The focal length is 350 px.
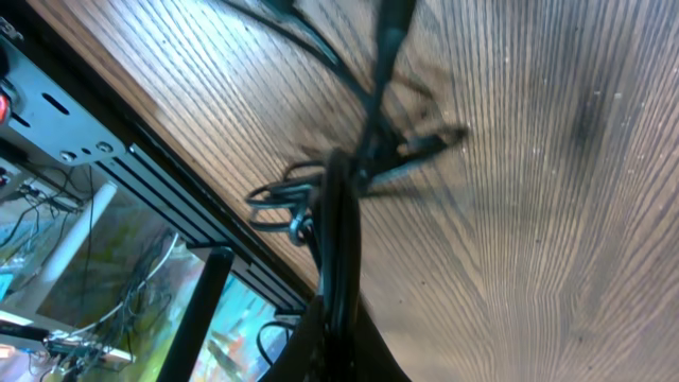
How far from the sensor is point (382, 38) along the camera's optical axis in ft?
0.56

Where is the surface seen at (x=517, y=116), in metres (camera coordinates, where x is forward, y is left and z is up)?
(0.192, -0.099, 0.042)

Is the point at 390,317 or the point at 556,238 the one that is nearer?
the point at 556,238

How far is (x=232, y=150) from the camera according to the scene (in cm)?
25.2

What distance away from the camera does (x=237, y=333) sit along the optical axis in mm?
1241

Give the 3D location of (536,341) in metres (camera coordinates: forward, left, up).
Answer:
(0.463, -0.265, -0.202)

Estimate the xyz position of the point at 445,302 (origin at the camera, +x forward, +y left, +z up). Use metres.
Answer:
(0.410, -0.124, -0.133)

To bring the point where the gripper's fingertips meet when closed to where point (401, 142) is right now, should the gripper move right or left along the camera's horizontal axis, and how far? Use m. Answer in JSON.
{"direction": "right", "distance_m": 0.040}

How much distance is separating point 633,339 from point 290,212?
0.44 meters

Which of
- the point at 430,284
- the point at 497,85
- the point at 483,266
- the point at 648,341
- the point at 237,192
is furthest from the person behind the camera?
the point at 648,341

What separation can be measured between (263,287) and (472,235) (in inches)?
9.50

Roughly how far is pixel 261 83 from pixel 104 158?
0.410 ft

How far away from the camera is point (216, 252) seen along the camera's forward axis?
33.3 cm

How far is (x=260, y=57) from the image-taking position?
18.8 centimetres

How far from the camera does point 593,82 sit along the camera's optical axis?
170mm

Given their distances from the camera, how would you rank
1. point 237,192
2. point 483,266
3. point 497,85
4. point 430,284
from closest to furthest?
point 497,85, point 237,192, point 483,266, point 430,284

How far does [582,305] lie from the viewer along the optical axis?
0.36 metres

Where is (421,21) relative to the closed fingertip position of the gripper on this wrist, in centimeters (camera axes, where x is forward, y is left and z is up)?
(6.5, -3.9, 11.3)

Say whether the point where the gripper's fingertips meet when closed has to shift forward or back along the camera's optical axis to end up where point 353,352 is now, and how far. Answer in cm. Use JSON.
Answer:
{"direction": "back", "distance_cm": 3.2}

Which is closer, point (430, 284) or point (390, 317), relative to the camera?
point (430, 284)

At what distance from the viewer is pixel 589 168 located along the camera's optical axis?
21.4 centimetres

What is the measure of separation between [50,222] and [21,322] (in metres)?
0.98

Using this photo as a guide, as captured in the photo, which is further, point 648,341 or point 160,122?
point 648,341

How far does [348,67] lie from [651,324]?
436 mm

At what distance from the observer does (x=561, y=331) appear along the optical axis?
0.42m

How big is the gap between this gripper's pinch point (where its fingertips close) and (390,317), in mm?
414

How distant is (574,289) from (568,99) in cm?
24.0
